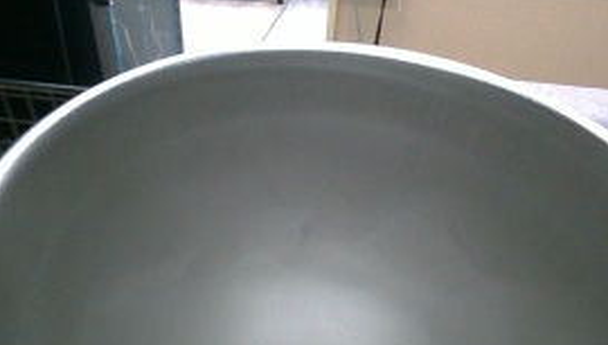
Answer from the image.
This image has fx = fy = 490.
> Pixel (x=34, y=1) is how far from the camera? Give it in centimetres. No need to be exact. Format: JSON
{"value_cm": 117}
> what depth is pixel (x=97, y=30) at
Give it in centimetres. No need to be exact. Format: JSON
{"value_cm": 128}
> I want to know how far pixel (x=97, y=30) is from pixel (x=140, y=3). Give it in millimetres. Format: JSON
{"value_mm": 383}
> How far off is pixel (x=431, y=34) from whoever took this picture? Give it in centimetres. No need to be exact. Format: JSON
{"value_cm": 140}
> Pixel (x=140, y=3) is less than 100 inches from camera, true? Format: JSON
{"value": true}
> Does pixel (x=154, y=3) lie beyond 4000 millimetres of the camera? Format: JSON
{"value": false}
